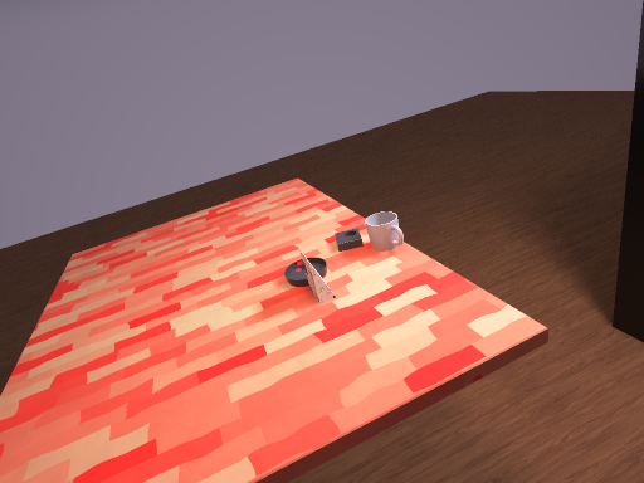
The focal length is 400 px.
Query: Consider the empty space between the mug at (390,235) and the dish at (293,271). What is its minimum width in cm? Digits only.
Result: 11.2
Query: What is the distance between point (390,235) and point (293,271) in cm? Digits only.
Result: 22.5
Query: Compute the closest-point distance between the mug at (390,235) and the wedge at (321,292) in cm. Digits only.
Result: 14.6
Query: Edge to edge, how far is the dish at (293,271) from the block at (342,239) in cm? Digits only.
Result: 6.1
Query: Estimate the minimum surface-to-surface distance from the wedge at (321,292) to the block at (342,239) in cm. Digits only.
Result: 12.5
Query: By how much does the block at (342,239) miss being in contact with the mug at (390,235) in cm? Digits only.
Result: 2.0
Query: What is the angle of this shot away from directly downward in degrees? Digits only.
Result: 65
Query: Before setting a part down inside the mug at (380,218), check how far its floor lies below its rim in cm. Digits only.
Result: 6.3
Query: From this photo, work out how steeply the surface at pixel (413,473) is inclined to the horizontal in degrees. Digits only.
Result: 0
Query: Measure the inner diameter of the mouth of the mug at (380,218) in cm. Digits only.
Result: 6.6
